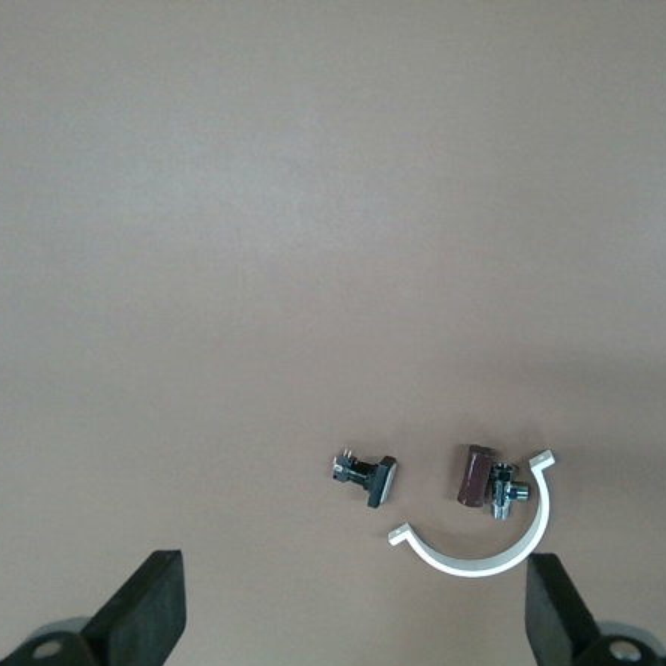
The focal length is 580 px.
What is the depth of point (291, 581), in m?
0.672
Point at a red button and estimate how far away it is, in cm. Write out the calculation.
Location: (471, 473)
Edges: (469, 505), (484, 447)
Size in pixels = √((484 - 469)² + (505 - 447)²) = 60 px
Real size ≈ 6.4 cm
Depth = focal length · real size / size in pixels = 580 · 6.4 / 60 = 61.9 cm
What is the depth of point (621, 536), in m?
0.638
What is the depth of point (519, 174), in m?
0.583
